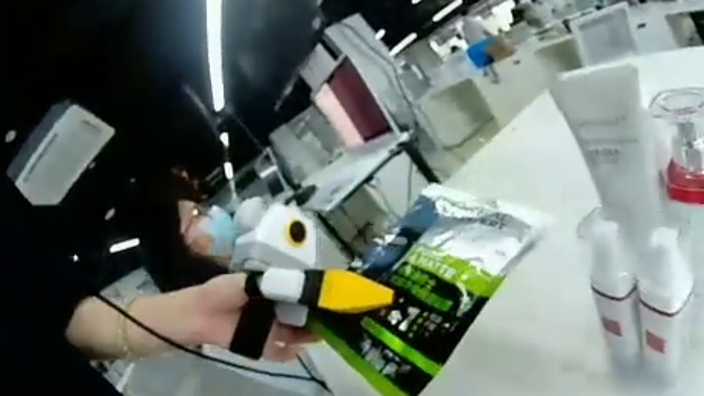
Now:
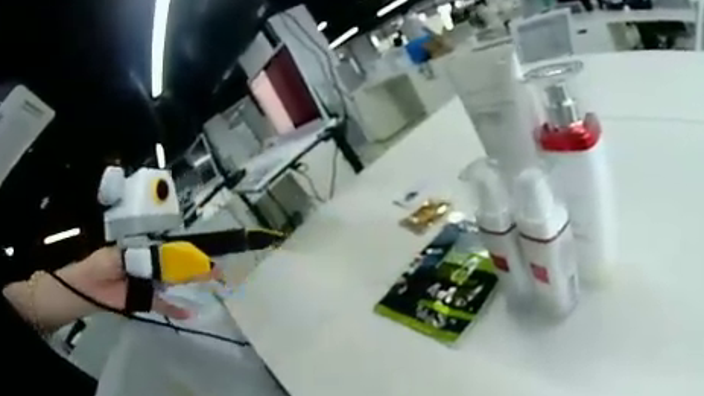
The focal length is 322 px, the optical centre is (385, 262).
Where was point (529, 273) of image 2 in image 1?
[643, 339]
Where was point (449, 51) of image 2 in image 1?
[511, 53]
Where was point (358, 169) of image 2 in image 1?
[432, 182]
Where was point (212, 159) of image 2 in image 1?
[279, 171]
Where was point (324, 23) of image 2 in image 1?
[382, 31]
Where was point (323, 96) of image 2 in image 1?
[391, 107]
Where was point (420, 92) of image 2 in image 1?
[487, 97]
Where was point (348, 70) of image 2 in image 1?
[412, 77]
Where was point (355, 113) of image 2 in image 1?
[423, 122]
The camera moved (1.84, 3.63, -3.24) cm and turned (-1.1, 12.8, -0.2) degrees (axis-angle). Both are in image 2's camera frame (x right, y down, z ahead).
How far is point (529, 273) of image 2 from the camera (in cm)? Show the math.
In image 1: (643, 339)
Lens distortion: too large to triangulate
Estimated depth ≈ 20.4 cm
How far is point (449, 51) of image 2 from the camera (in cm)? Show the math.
In image 1: (511, 53)
Lens distortion: too large to triangulate
Estimated depth ≈ 250.7 cm
